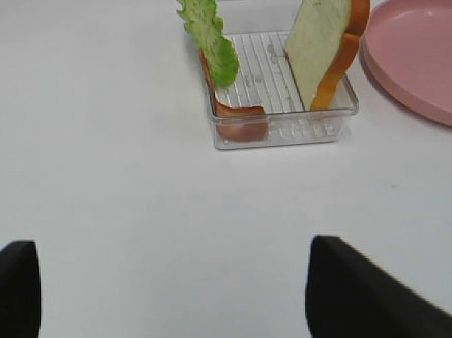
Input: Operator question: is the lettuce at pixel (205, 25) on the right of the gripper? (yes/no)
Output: yes
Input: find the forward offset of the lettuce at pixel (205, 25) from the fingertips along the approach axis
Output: roughly 442 millimeters
